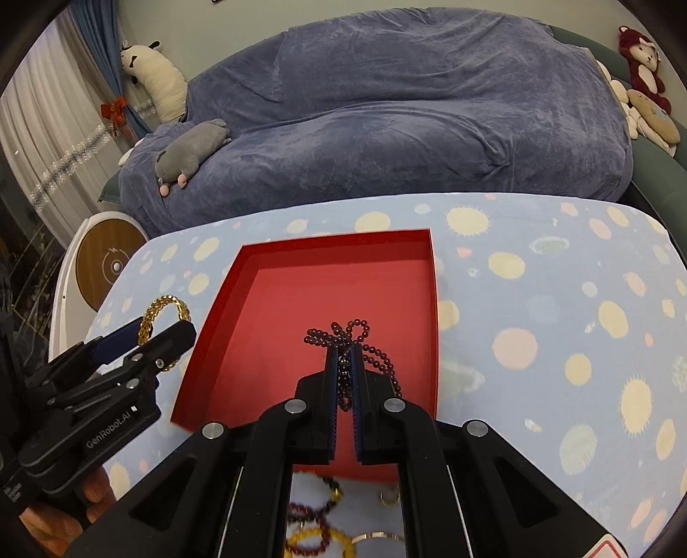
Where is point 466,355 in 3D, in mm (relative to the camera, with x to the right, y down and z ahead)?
(114, 62, 226)

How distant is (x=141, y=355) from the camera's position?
10.2 cm

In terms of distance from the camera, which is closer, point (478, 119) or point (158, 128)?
point (478, 119)

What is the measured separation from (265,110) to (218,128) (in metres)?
0.25

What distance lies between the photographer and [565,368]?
18.3cm

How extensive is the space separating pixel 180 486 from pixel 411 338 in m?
0.23

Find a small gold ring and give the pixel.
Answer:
(388, 495)

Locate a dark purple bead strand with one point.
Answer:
[338,337]

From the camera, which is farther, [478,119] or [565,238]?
[478,119]

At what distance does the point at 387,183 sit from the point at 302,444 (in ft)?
2.67

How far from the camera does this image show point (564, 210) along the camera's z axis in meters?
0.30

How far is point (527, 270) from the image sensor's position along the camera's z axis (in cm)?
26.0

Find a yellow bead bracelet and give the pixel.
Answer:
(317, 538)

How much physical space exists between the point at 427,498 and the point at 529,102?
1162mm

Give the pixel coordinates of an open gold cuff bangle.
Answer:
(163, 302)

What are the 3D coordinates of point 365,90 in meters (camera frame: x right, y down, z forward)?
(0.084, -0.824, 0.878)

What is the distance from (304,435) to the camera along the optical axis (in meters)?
0.07

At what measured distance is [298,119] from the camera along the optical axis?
1018mm

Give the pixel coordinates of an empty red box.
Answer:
(434, 300)

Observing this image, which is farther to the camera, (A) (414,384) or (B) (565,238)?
(B) (565,238)

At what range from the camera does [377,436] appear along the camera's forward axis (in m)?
0.06

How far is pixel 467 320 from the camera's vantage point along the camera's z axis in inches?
9.71
